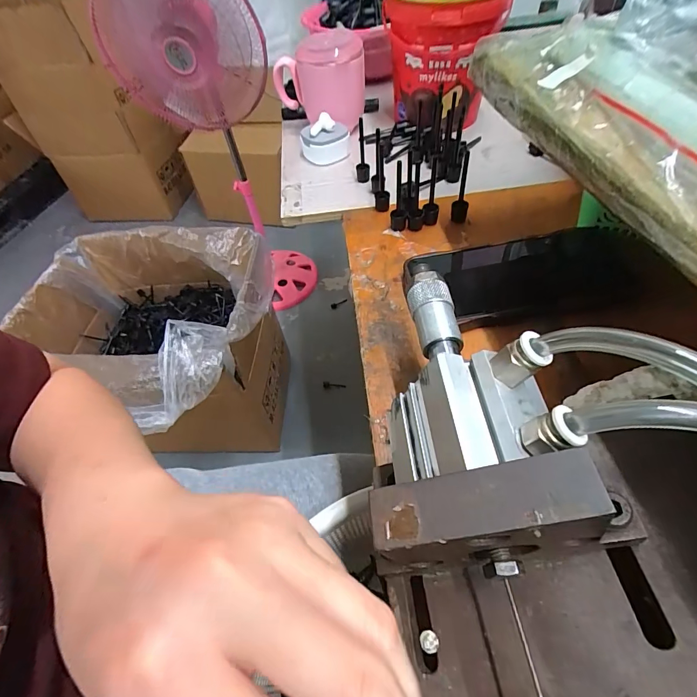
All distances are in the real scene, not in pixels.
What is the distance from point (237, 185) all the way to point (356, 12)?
650 mm

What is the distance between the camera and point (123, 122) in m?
1.39

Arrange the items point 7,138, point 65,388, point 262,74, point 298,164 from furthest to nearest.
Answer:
1. point 7,138
2. point 262,74
3. point 298,164
4. point 65,388

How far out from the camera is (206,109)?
89.1 cm

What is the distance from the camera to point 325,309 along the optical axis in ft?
4.24

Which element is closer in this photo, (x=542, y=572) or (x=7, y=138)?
(x=542, y=572)

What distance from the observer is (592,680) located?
13.8 centimetres

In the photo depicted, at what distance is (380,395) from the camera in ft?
0.86

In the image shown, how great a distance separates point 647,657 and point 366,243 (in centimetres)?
31.6

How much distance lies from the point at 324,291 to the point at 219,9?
75.7cm

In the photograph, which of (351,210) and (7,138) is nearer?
(351,210)

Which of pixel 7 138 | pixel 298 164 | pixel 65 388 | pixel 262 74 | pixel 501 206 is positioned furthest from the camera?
pixel 7 138

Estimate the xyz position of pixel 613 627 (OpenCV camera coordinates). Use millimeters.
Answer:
(98, 103, 143)

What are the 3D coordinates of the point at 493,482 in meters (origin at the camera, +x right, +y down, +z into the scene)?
(0.045, 0.042, 0.121)

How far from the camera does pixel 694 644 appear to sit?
0.13 metres

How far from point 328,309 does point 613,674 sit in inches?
47.03

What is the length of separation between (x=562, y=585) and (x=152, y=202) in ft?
5.85

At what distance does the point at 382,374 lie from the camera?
0.27m

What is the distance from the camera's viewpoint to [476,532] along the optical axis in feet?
0.38

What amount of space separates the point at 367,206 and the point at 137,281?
0.80 m

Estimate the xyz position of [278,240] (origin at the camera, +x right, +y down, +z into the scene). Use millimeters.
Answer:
(-293, -454, 1624)

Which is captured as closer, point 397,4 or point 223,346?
point 397,4

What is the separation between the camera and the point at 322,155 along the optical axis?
0.45 meters
